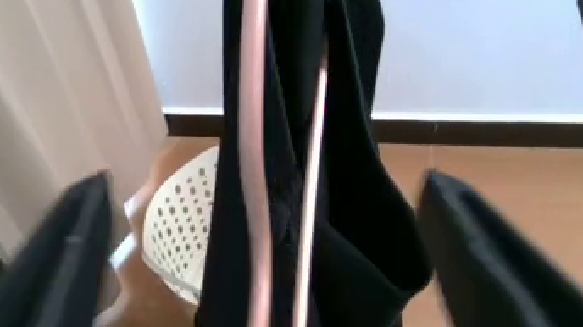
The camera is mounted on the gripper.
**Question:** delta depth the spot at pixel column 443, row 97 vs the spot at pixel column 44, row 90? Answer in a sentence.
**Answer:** From the camera, the spot at pixel column 443, row 97 is more distant than the spot at pixel column 44, row 90 by 2.4 ft.

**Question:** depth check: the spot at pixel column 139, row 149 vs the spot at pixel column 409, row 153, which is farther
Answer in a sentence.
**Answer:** In this photo, of the spot at pixel column 139, row 149 and the spot at pixel column 409, row 153, the more distant one is the spot at pixel column 409, row 153.

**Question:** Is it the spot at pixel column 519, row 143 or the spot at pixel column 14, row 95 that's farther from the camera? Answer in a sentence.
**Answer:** Out of the spot at pixel column 519, row 143 and the spot at pixel column 14, row 95, the one further from the camera is the spot at pixel column 519, row 143.

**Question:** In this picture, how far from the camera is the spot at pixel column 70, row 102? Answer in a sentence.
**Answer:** The spot at pixel column 70, row 102 appears at a camera distance of 3.2 ft.

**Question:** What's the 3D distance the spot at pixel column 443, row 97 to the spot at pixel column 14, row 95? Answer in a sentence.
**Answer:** A straight line from the spot at pixel column 443, row 97 to the spot at pixel column 14, row 95 would be 3.8 ft long.

